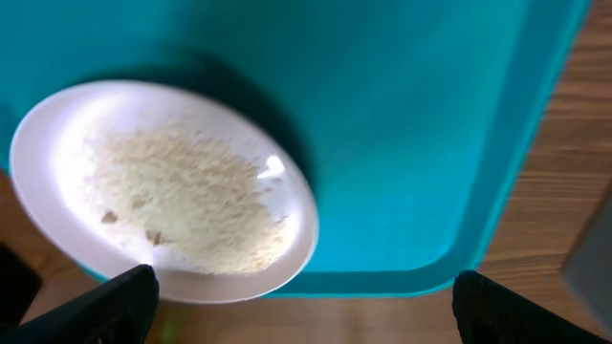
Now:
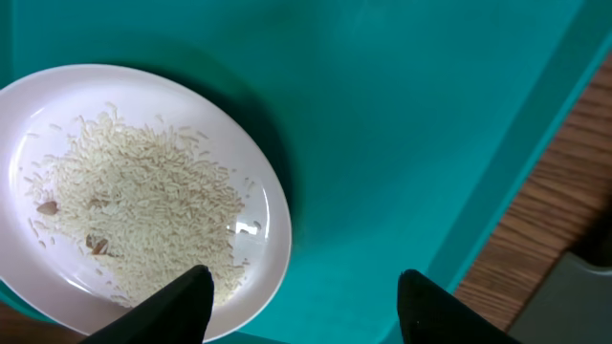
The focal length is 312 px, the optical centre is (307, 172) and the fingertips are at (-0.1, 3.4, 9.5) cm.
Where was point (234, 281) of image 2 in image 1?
[282, 233]
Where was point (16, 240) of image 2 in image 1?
[101, 245]
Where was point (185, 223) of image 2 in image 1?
[211, 200]
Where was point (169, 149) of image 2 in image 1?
[167, 141]
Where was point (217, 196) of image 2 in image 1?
[229, 167]
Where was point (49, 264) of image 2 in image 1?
[135, 257]
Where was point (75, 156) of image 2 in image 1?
[101, 172]
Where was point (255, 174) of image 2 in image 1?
[252, 137]
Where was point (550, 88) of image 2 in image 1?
out of view
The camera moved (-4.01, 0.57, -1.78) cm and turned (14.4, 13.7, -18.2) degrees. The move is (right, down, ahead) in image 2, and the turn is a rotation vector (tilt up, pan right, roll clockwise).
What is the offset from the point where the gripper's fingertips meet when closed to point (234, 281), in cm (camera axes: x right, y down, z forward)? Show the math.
In image 1: (282, 233)
Lens distortion: small
With the camera's turn undone = (282, 233) rotated by (-14.4, -13.7, 18.2) degrees = (165, 300)
Shift in x = 165 − 234 = -69 px
Pixels from centre = 165 − 307 = -142 px
Depth = (focal length × move right − pixels from centre × move ahead) / shift = (312 × (-4.01) − (-142) × (-1.78)) / (-69) = (-1251.12 − 252.76) / (-69) = -1503.88 / (-69) = 21.8 cm
Right of the camera = (x − centre x) × depth / focal length = (234 − 307) × 21.8 / 312 = -5.1 cm
Down from the camera = (y − centre y) × depth / focal length = (281 − 172) × 21.8 / 312 = 7.6 cm
From the fingertips = (right, down, depth) − fingertips = (-5.1, 7.6, 21.8) − (-0.1, 3.4, 9.5) = (-5.0, 4.2, 12.3) cm
If I closed now, would that point be between the fingertips? no
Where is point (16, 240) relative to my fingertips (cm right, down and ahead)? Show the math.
In image 1: (101, 245)
Lens distortion: small
With the camera's turn undone = (101, 245) rotated by (-14.4, -13.7, 18.2) degrees = (-86, 255)
Shift in x = -86 − 16 = -102 px
Pixels from centre = -86 − 307 = -393 px
Depth = (focal length × move right − pixels from centre × move ahead) / shift = (312 × (-4.01) − (-393) × (-1.78)) / (-102) = (-1251.12 − 699.54) / (-102) = -1950.66 / (-102) = 19.1 cm
Right of the camera ≈ -18.0 cm
Down from the camera ≈ 4.2 cm
From the fingertips = (right, down, depth) − fingertips = (-18.0, 4.2, 19.1) − (-0.1, 3.4, 9.5) = (-17.9, 0.8, 9.6) cm
If I closed now, would that point be between the fingertips? no
